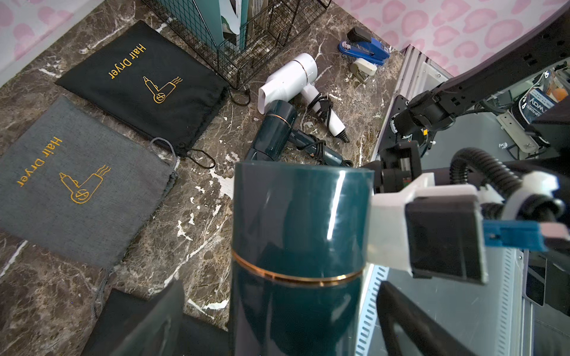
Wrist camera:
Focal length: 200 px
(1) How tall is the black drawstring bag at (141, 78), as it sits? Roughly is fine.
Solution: Approximately 0.03 m.
